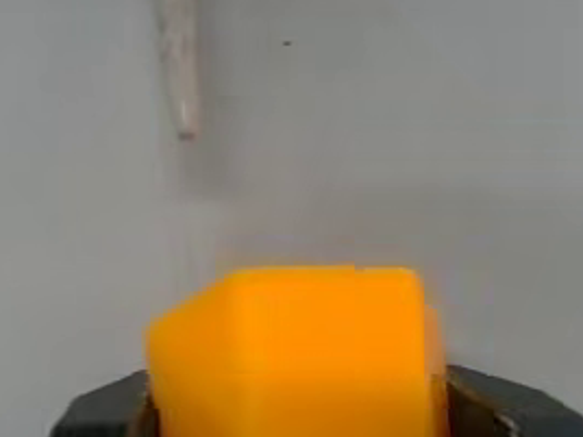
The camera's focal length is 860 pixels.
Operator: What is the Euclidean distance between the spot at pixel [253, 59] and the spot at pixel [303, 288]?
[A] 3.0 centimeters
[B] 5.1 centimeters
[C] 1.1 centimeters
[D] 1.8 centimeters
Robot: B
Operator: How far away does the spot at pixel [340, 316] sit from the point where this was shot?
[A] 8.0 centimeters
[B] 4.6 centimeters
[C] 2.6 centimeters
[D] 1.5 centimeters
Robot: A
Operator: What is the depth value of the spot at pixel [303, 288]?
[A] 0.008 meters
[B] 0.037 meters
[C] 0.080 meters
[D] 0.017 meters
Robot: C
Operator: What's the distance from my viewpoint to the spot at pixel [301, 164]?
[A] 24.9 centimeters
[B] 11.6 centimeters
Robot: B
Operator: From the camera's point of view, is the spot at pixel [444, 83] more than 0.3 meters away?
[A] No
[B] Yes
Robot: A
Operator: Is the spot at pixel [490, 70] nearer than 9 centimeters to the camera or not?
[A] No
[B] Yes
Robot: A
